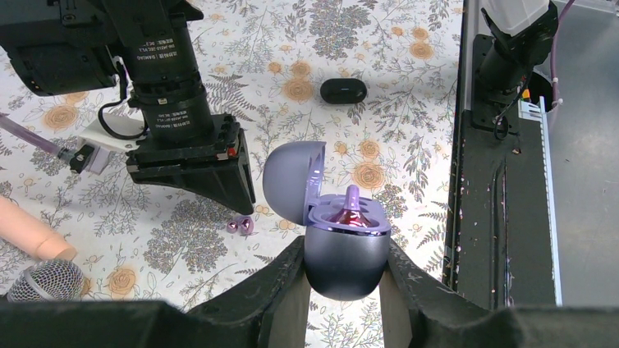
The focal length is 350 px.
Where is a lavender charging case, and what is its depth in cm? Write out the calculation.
Location: (346, 249)
Opposite edges: (292, 142), (370, 292)
Size in pixels = sqrt((370 - 292)^2 + (292 - 142)^2) = 169 px
True size ≈ 5.4 cm
Depth = focal length * true size / size in pixels = 350 * 5.4 / 169 = 11.2 cm
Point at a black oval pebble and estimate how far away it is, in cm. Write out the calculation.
Location: (344, 90)
Opposite edges: (320, 91), (366, 91)
Size in pixels = 366 - 320 = 46 px
True size ≈ 6.5 cm
Depth = focal length * true size / size in pixels = 350 * 6.5 / 46 = 49.5 cm
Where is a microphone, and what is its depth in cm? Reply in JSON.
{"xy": [49, 282], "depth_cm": 32.9}
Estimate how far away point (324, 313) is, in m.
0.385
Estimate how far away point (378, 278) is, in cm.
11.3
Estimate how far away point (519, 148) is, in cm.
50.5
